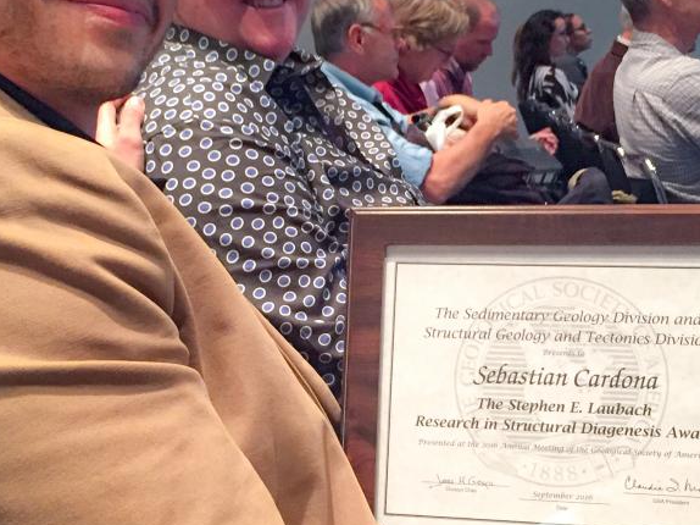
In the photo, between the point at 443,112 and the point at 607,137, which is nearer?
the point at 443,112

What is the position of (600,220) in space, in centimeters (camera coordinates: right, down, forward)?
(23, -4, 106)

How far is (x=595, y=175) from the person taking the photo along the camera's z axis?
3667 mm

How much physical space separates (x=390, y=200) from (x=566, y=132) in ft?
9.95

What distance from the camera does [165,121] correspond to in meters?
1.57

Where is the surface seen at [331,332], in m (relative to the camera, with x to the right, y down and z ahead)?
(-0.02, 0.09, 1.48)

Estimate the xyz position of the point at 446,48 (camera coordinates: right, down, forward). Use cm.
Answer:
(39, -87, 469)

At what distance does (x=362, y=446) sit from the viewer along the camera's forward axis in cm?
110

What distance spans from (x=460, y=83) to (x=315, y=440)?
220 inches

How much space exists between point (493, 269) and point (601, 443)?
0.19 metres

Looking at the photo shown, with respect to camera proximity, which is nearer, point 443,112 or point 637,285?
point 637,285

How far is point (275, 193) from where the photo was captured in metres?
1.51

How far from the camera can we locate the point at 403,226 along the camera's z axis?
112 cm

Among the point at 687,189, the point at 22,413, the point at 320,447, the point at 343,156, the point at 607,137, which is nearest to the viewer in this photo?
the point at 22,413

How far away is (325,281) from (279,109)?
293 mm

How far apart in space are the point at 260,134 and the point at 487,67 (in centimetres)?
704

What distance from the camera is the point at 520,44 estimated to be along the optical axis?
6629mm

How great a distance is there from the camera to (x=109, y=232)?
752mm

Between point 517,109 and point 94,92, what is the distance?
7.15 m

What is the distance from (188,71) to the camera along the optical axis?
64.6 inches

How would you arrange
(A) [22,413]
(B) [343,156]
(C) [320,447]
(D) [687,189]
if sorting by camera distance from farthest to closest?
(D) [687,189]
(B) [343,156]
(C) [320,447]
(A) [22,413]

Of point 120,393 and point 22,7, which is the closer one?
point 120,393

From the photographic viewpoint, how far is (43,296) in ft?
2.28
